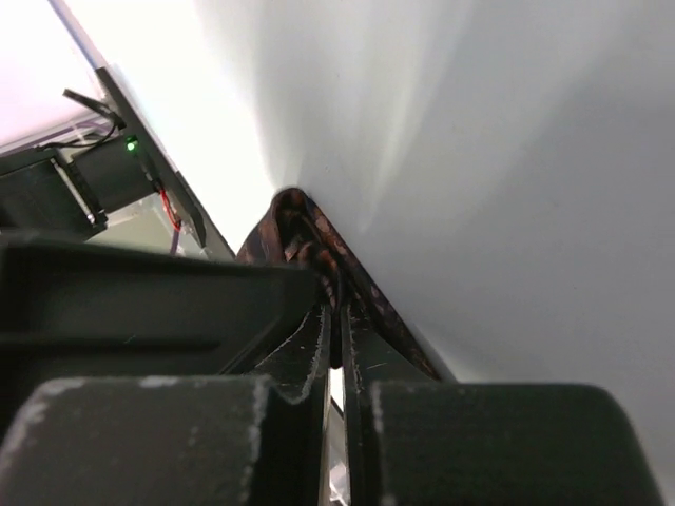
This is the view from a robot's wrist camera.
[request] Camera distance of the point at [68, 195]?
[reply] 35.0 cm.
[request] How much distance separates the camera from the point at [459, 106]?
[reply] 6.8 cm from the camera.
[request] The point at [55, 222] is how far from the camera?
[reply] Approximately 34.5 cm.
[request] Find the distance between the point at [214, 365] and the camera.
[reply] Estimated at 11.4 cm.
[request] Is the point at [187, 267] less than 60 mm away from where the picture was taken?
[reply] no
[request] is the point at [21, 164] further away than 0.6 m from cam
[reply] no
